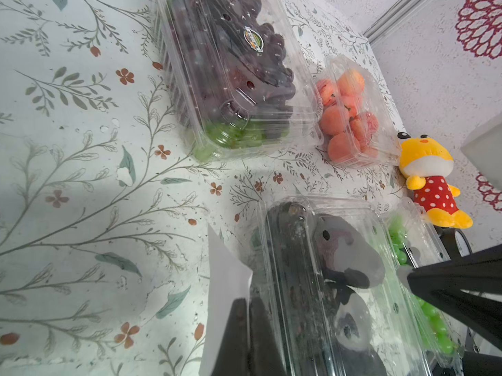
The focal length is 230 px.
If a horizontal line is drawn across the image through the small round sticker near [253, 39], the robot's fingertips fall below it.
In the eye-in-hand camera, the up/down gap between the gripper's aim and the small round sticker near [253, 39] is 0.10 m up.
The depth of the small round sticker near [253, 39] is 0.21 m.
